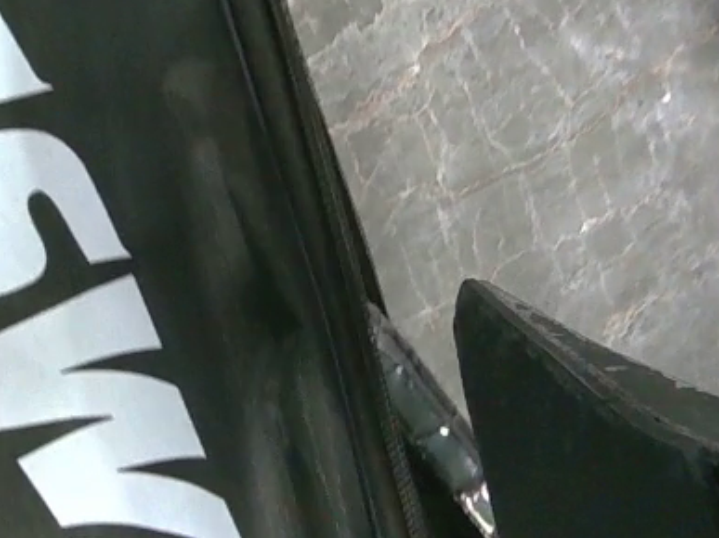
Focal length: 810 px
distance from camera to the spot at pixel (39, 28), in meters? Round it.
0.19 m

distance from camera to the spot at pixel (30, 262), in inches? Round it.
8 in

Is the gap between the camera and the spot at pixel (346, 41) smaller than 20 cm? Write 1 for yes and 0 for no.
0

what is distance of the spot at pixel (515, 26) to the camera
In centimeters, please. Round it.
26 cm

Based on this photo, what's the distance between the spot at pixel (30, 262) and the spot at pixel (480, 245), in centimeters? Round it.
14 cm

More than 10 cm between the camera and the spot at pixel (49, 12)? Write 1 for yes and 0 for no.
1

